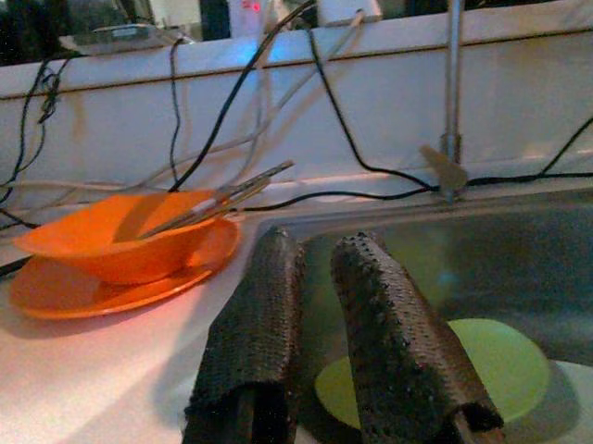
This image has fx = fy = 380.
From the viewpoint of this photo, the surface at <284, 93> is 48.8 centimetres away.
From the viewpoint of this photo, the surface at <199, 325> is 28.2 centimetres away.
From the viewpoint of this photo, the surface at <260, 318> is 6.5 centimetres away.
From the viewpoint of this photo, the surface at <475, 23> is 45.5 centimetres away.
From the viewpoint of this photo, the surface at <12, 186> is 53.8 centimetres away.
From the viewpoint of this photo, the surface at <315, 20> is 47.2 centimetres away.
